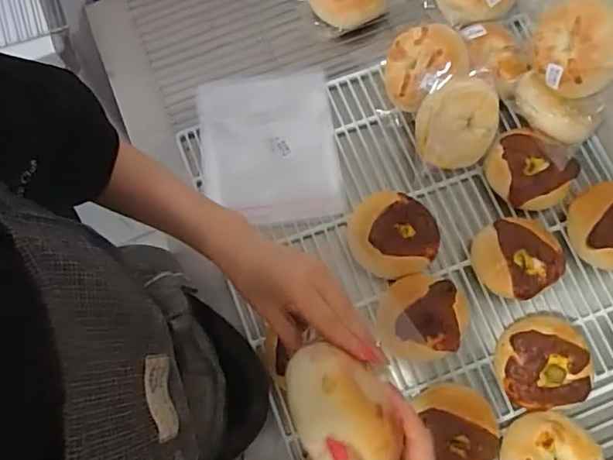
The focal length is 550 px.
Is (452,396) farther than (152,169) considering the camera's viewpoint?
Yes

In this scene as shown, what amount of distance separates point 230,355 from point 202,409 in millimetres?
67

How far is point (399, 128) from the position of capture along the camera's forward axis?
73.6cm

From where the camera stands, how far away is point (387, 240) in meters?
0.655

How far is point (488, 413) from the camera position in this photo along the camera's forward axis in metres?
0.616

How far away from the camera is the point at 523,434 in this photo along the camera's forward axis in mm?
614

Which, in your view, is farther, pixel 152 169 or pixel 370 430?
pixel 152 169

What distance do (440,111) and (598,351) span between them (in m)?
0.356

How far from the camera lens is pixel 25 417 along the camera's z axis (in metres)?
0.455

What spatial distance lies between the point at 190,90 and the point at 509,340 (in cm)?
52.2

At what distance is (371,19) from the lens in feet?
2.504

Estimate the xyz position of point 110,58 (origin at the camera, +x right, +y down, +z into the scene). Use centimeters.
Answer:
(-27.3, -23.8, 76.3)

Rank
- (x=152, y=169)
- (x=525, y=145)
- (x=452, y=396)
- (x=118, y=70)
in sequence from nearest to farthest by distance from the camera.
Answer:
(x=152, y=169) < (x=452, y=396) < (x=525, y=145) < (x=118, y=70)

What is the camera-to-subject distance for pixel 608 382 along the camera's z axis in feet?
2.178

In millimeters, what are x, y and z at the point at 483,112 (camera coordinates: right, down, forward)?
(216, -143, 669)

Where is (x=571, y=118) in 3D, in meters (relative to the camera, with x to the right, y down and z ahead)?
(0.323, -0.136, 0.669)

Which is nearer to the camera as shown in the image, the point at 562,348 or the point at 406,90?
the point at 562,348

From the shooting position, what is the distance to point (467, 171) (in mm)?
722

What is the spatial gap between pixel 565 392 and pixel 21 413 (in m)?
0.554

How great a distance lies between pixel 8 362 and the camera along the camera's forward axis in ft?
1.498

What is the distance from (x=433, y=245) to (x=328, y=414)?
340 millimetres

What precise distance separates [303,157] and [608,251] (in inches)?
15.42

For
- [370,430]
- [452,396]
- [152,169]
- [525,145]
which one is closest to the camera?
[370,430]
